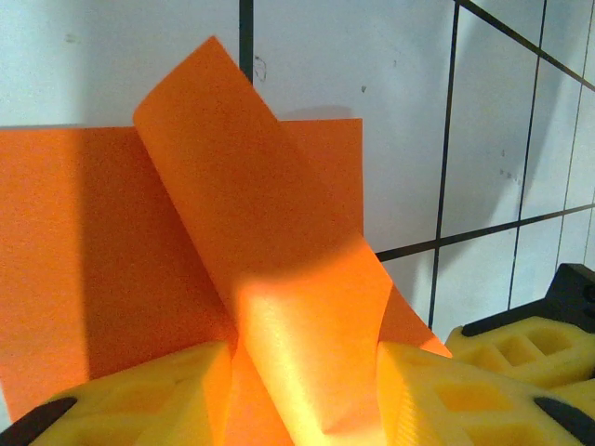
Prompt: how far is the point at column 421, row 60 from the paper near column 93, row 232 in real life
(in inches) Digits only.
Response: 4.9

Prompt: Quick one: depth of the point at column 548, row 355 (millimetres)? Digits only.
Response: 113

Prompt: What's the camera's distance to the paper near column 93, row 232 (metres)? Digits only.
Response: 0.071

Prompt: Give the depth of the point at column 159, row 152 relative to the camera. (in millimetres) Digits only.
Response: 73

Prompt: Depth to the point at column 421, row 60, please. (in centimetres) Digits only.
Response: 13.5

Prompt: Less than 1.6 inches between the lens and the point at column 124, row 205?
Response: Nope

